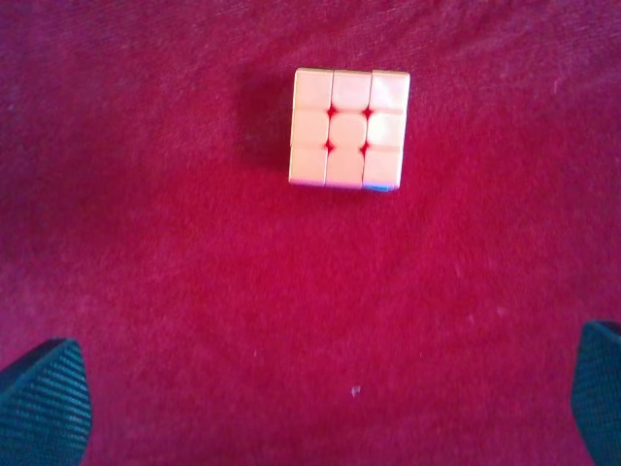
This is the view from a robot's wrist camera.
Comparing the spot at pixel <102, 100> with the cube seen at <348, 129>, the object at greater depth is the spot at pixel <102, 100>.
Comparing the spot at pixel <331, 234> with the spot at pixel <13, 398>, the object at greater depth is the spot at pixel <331, 234>.
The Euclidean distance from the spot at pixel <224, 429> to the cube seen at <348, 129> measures 20.9 cm.
